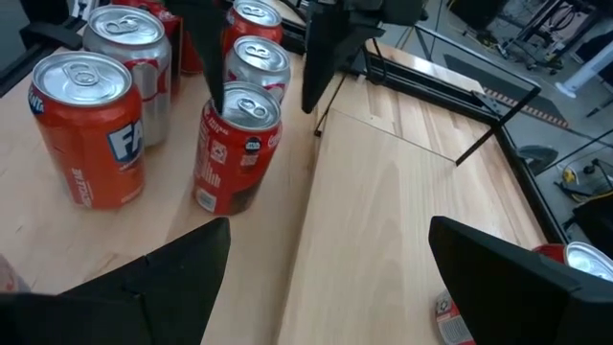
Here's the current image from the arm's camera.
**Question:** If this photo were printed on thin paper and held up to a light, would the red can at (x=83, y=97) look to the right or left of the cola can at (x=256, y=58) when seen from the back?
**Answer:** Right.

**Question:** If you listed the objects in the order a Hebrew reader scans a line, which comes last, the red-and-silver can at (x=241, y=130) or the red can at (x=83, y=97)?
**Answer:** The red can.

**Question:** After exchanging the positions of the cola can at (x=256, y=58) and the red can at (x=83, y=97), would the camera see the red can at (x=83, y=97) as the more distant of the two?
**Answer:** Yes.

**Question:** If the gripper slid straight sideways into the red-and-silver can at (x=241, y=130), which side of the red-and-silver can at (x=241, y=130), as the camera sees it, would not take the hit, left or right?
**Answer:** Left.

